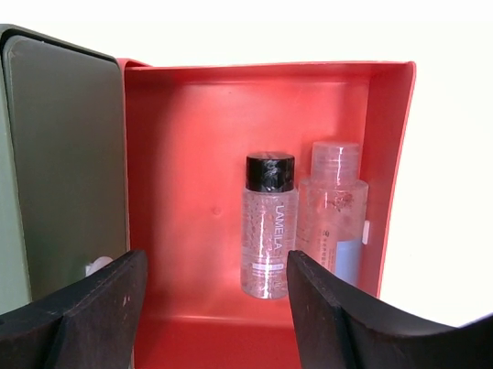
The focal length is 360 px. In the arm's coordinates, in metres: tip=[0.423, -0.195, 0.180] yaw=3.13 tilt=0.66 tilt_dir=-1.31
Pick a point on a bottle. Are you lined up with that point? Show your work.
Bottle: pixel (269, 194)
Spot straight below the gripper: (245, 213)
Offset right in the picture ≈ 0.016 m
Offset up in the picture ≈ 0.014 m
Picture right, in the arm's axes = (cos(yaw), sin(yaw)) = (cos(3.13), sin(3.13)) = (-1.000, 0.012)
Picture up, in the arm's axes = (-sin(yaw), cos(yaw)) = (-0.012, -1.000)
Move = offset right × picture right + offset up × picture up = 0.016 × (-1.000, 0.012) + 0.014 × (-0.012, -1.000) = (-0.016, -0.014) m
Goal = tip + move = (0.423, -0.195) + (-0.016, -0.014) = (0.407, -0.209) m
Distance to move = √((-0.016)² + (-0.014)²) = 0.021 m
Lined up (within 0.02 m)? 0.021 ≥ 0.02, so no
